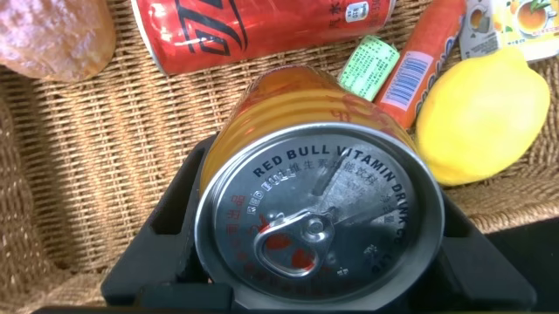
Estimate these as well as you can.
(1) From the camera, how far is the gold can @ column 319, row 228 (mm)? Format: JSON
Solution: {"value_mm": 75}
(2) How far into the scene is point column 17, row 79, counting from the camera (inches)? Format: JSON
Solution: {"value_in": 8.1}
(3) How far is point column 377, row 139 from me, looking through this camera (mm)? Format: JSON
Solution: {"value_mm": 67}
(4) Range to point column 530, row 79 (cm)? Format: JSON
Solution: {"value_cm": 15.7}
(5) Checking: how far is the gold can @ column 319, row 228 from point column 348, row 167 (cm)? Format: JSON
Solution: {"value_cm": 1.8}
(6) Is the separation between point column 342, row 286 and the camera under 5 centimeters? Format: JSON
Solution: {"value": false}
